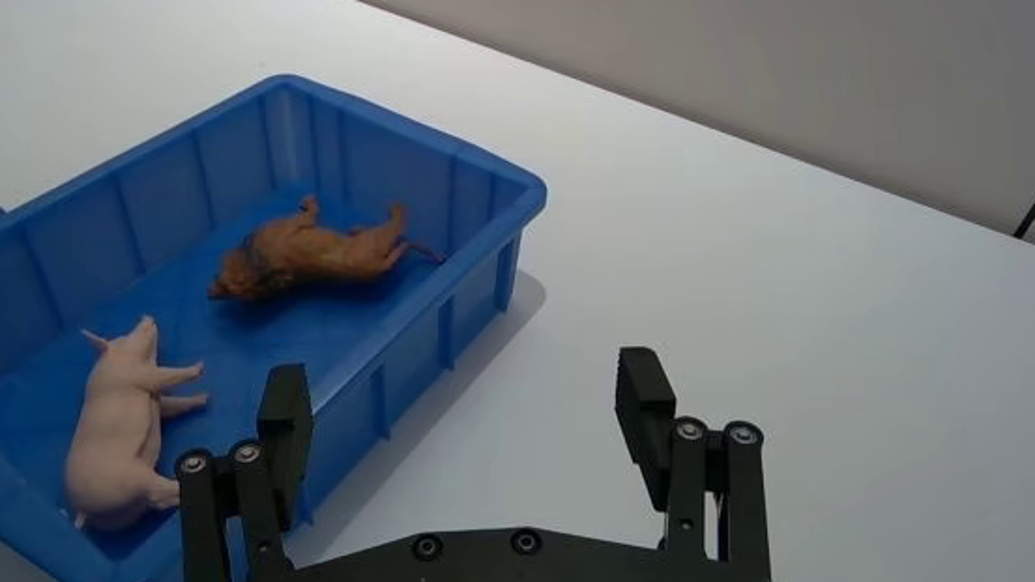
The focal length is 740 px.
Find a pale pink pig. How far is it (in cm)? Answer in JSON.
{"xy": [115, 483], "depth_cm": 26.0}
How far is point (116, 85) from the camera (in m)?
0.543
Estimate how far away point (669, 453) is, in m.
0.147
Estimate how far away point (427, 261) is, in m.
0.402
